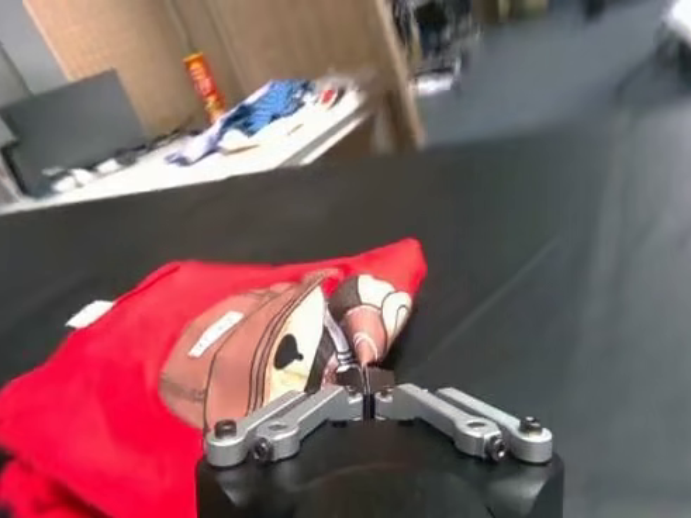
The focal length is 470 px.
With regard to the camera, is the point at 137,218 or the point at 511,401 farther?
the point at 137,218

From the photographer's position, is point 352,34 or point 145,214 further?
point 352,34

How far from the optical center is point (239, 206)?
63.2cm

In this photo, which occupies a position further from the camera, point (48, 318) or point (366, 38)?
point (366, 38)

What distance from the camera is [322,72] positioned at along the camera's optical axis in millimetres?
1470

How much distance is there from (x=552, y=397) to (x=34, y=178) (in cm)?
152.7

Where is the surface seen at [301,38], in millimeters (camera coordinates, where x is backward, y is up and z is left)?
(-1430, 677, 135)

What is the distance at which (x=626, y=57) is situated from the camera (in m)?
3.37

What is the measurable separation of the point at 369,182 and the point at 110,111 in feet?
4.00

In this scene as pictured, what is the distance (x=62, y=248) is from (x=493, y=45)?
5.72m

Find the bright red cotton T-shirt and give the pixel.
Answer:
(100,372)

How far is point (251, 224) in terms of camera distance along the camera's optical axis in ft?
1.81

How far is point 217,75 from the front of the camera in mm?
1568

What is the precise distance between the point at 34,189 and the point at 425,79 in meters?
4.12

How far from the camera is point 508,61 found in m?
4.49

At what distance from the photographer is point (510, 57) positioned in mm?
4641

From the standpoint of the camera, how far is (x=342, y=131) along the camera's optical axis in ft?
3.36

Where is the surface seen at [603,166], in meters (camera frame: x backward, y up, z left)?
(-0.380, 0.075, -0.210)
